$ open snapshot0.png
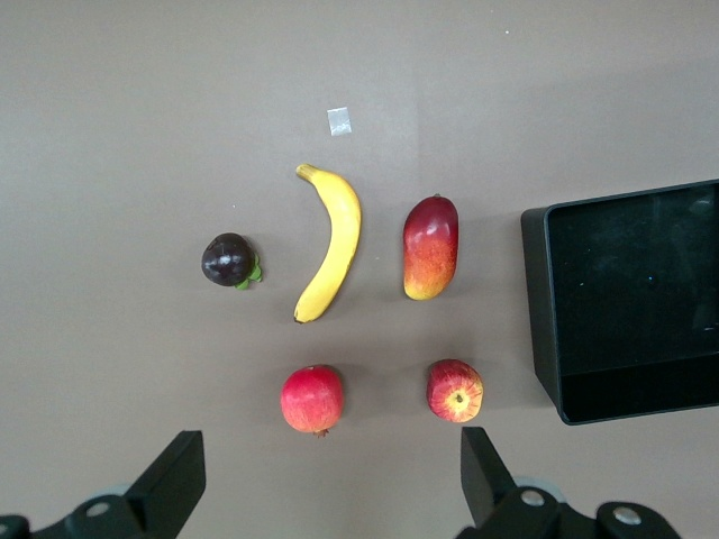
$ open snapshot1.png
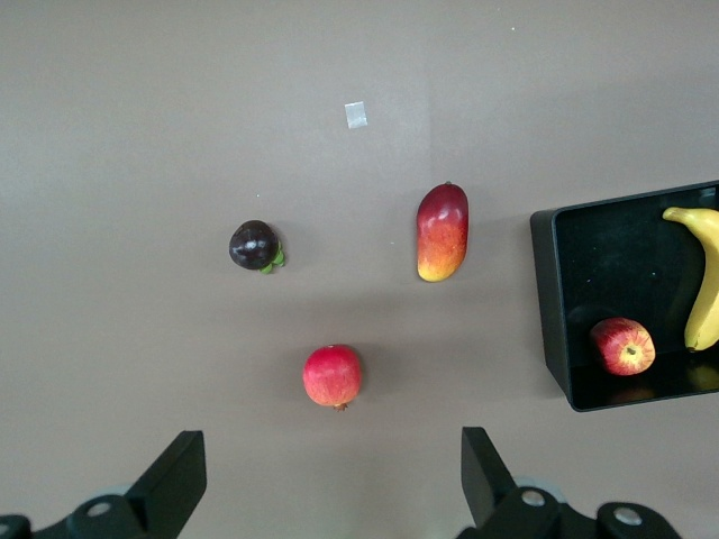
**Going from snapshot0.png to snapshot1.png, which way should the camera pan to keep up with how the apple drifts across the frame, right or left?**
right

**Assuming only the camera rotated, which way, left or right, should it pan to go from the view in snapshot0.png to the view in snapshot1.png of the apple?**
left

